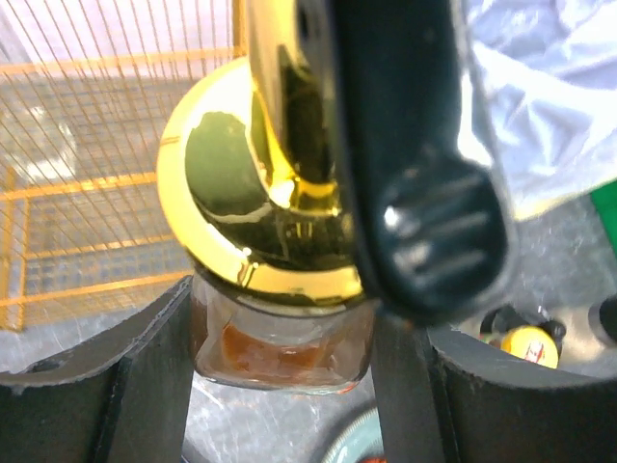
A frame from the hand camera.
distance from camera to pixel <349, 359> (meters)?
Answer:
0.132 m
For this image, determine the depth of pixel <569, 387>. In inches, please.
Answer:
1.7 in
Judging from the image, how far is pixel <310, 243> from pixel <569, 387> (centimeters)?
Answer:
6.0 cm
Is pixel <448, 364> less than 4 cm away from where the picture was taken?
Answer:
no
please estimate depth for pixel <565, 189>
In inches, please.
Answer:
13.7 in
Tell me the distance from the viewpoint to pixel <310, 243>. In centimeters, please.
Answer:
9.5 cm
